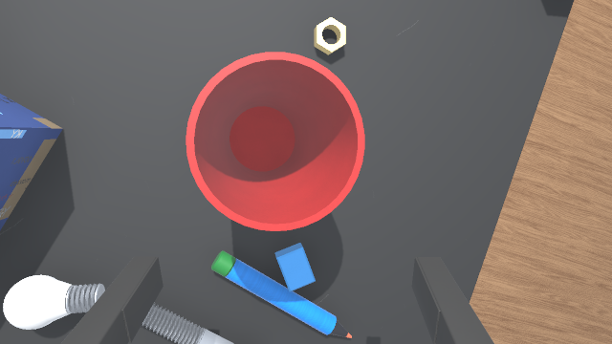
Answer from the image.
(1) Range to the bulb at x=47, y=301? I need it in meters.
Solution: 0.221
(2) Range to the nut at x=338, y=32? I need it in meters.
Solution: 0.255
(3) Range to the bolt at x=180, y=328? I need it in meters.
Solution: 0.244
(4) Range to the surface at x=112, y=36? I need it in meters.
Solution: 0.237
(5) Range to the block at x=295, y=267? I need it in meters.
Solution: 0.258
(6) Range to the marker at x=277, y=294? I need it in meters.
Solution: 0.257
